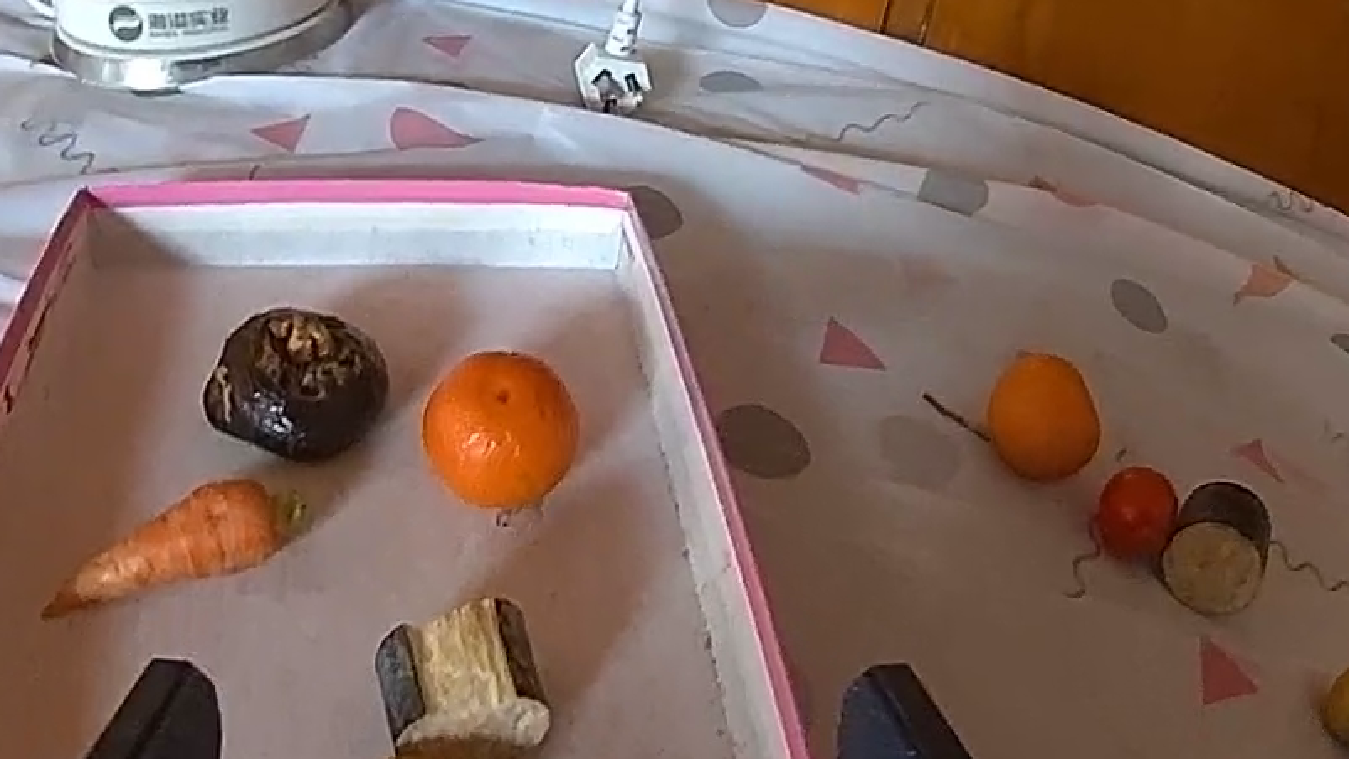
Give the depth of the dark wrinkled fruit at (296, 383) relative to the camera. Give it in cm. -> 26.5
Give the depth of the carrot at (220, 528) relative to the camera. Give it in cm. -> 23.2
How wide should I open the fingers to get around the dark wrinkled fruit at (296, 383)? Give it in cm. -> 4.6
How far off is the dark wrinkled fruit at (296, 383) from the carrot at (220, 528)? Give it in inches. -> 1.9
